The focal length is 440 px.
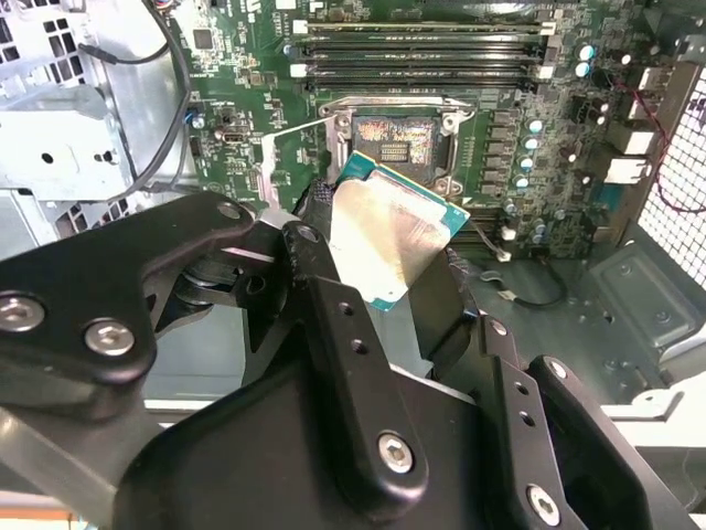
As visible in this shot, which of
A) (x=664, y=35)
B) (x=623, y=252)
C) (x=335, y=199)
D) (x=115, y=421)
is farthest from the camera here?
(x=623, y=252)

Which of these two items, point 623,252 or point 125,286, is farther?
point 623,252

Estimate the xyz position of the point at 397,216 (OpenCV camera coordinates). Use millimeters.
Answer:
(15, -15, 140)

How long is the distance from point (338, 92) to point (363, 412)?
25.5 cm

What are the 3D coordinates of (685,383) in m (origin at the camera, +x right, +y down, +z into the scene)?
(0.173, 0.062, 0.224)

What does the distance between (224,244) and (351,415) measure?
0.052 metres

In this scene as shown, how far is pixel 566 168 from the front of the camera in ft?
1.017

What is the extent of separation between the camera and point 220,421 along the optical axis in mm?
62

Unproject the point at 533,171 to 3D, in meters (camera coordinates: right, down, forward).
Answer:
(0.131, -0.065, 0.313)

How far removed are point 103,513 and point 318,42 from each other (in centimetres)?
26.5

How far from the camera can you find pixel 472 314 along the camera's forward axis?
122 mm

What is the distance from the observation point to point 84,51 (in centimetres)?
27.5

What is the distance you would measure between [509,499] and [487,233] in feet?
0.958

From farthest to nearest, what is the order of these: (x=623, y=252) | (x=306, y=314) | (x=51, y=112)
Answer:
(x=623, y=252)
(x=51, y=112)
(x=306, y=314)

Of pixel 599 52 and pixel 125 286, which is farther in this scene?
pixel 599 52

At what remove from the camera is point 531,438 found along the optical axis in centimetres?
7.8

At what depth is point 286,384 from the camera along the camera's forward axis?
72mm

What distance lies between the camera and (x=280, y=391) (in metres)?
0.070

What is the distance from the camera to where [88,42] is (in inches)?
10.94

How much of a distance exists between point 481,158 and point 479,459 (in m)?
0.264

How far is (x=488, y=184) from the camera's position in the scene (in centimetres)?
31.5

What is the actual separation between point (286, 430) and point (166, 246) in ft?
0.137

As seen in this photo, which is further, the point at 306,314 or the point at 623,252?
the point at 623,252
